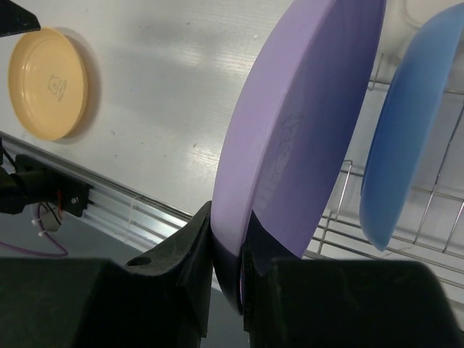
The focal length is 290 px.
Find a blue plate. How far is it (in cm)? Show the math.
Position in the image: (413, 101)
Edge pixels: (381, 112), (430, 129)
Apparent span = √((430 − 381)² + (129 − 112)²) = 52 px
Physical span ≈ 3.2 cm
Distance from the camera = focal length × physical span ÷ apparent span = 290 × 3.2 ÷ 52 = 17.8 cm
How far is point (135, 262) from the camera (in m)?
0.073
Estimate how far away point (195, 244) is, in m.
0.090
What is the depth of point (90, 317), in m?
0.032
